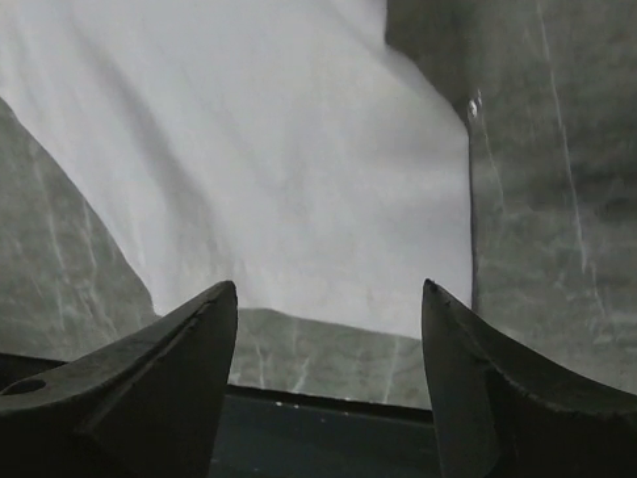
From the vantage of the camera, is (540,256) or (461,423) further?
(540,256)

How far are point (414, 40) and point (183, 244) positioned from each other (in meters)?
0.15

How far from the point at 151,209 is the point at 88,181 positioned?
0.04m

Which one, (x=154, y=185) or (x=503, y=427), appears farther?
(x=154, y=185)

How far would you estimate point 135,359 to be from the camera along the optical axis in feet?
0.30

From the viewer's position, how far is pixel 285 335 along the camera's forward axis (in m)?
0.26

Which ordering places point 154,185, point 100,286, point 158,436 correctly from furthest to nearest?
point 100,286 > point 154,185 > point 158,436

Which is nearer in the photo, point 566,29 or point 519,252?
point 566,29

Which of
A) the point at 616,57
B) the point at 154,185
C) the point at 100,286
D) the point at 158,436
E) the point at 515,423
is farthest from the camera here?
the point at 100,286

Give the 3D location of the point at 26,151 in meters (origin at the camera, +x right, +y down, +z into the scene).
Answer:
(-0.153, -0.046, 0.277)

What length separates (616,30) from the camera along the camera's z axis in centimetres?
13.5

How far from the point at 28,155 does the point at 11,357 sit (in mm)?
225

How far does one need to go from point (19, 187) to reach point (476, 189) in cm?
25.4

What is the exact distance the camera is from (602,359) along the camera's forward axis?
0.19 m

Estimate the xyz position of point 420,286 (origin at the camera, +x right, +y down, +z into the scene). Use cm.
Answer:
(4.1, 1.9, 20.6)

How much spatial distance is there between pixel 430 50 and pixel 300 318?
141 millimetres

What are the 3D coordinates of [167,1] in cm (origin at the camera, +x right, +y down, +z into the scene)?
(-5.6, -8.8, 19.3)

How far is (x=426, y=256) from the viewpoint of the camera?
0.651 feet

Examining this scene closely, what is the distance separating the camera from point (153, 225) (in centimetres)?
26.1

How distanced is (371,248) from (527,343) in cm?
7.2

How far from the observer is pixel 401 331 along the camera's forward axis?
222 millimetres

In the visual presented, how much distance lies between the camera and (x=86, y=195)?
0.894ft

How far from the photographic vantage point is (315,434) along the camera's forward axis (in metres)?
0.29
